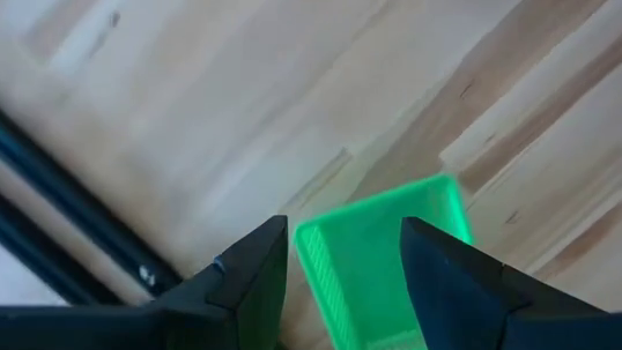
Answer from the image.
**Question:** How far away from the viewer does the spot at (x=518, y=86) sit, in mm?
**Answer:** 289 millimetres.

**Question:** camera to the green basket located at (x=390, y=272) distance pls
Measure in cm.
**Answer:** 31.8 centimetres.

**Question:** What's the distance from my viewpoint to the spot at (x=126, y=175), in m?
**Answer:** 0.309 metres.

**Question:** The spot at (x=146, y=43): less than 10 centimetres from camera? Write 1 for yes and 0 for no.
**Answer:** 0

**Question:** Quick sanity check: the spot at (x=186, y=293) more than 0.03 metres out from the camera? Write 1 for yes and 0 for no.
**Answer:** 1

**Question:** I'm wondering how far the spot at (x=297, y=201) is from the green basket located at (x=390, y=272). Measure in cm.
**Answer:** 9.9 centimetres.

